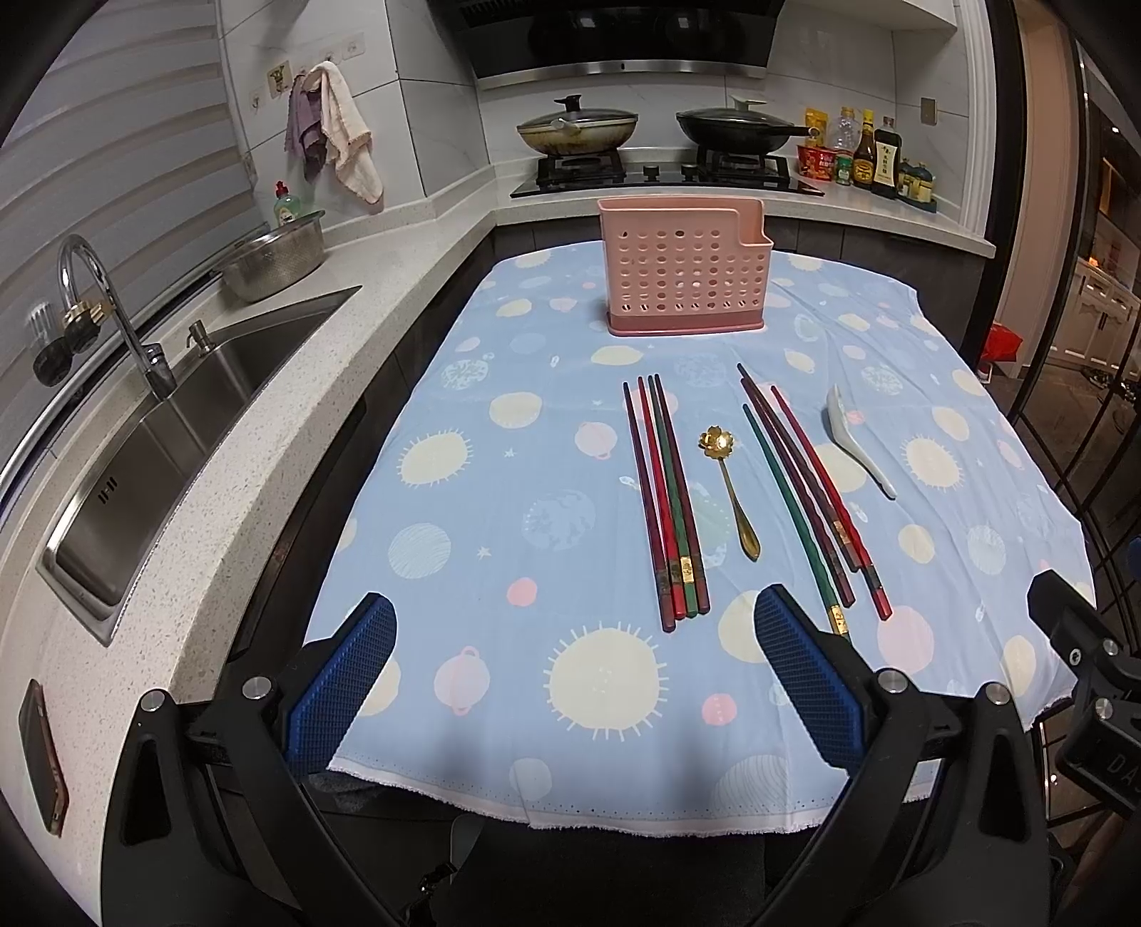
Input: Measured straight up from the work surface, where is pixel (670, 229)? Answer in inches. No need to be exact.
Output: 5 inches
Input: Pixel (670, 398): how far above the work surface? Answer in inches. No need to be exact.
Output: 0 inches
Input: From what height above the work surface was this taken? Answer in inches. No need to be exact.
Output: 10 inches
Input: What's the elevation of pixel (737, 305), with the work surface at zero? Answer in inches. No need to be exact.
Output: 1 inch
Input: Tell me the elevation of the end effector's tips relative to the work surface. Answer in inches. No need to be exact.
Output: 5 inches
